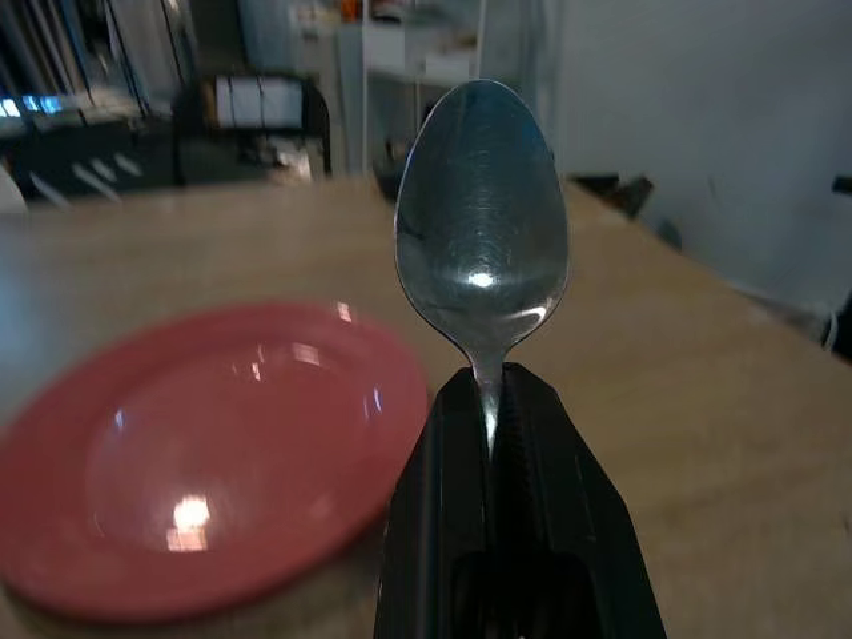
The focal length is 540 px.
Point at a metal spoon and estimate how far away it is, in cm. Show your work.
Position in the image: (481, 220)
Endpoints: (396, 244), (567, 244)
Size in pixels = 567 - 396 = 171 px
Actual size ≈ 3.9 cm
Distance from the camera = focal length * actual size / size in pixels = 540 * 3.9 / 171 = 12.3 cm
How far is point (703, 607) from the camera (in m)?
0.201
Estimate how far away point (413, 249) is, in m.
0.123
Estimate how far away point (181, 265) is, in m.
0.462
